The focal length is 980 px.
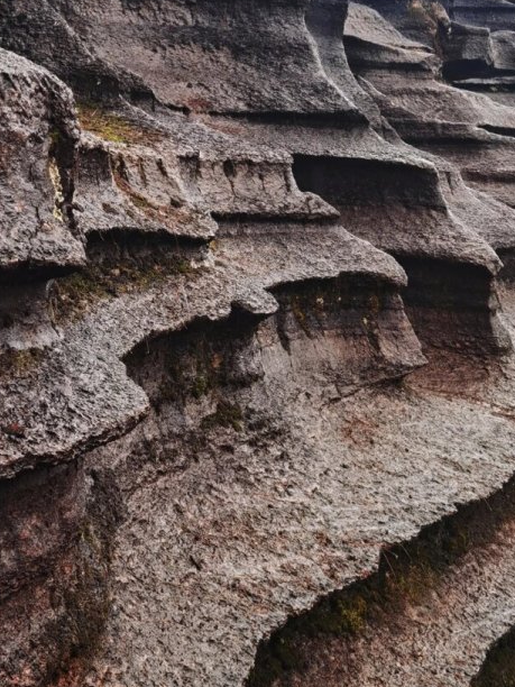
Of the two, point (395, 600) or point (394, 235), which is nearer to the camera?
point (395, 600)

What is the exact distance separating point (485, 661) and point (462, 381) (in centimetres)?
254

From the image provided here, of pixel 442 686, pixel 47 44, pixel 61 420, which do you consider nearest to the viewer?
pixel 61 420

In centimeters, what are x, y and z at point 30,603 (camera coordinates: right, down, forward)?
(-64, 73, 272)

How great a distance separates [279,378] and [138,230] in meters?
1.19

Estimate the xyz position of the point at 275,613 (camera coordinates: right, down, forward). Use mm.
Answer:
(62, 949, 3410)

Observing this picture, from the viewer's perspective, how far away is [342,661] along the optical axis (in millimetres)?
3670

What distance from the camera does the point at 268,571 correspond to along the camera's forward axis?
12.0ft

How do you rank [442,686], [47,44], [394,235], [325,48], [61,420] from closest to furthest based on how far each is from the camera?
[61,420] → [442,686] → [47,44] → [394,235] → [325,48]

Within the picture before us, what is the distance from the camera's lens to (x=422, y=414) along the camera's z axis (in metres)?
5.57

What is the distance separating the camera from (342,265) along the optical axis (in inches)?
222

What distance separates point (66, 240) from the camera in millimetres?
2985

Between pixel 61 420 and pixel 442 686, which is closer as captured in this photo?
pixel 61 420

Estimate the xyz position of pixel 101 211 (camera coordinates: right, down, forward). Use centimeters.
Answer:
(-67, -56, 419)

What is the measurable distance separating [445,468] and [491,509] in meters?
0.39

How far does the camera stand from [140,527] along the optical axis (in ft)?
12.1

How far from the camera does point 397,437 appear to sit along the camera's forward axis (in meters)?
5.15

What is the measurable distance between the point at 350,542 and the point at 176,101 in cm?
350

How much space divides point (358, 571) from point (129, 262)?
164 centimetres

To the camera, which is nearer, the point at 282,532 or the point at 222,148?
the point at 282,532

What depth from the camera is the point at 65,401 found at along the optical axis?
2856mm

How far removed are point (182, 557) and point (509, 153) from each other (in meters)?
7.49

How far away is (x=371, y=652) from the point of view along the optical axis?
3.78 meters
